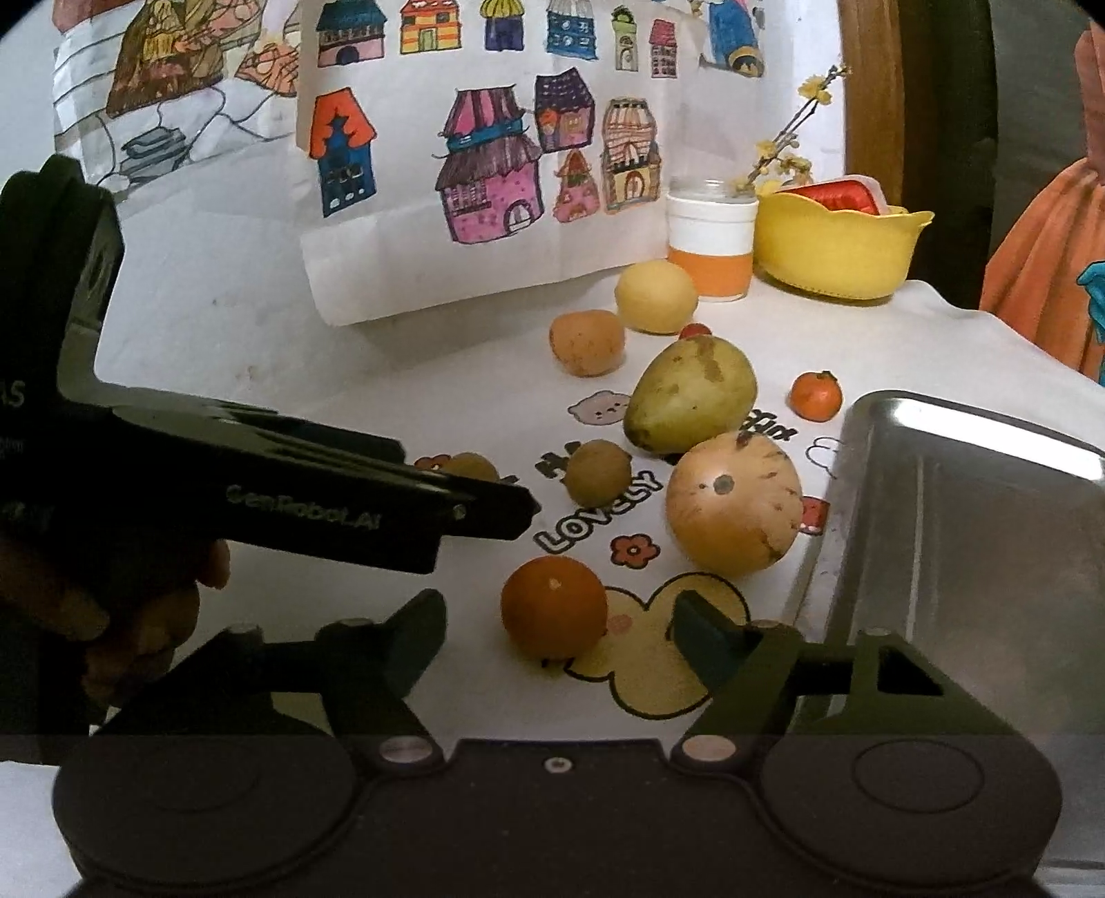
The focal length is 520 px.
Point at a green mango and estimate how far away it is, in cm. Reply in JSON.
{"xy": [690, 394], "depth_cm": 21.6}
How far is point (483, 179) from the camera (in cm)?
30.9
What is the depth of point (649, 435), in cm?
22.4
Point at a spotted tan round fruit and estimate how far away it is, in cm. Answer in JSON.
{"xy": [735, 504], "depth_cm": 16.2}
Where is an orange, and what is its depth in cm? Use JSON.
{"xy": [555, 615], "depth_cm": 13.9}
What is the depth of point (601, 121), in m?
0.339
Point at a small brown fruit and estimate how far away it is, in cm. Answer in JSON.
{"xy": [597, 473], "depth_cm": 20.8}
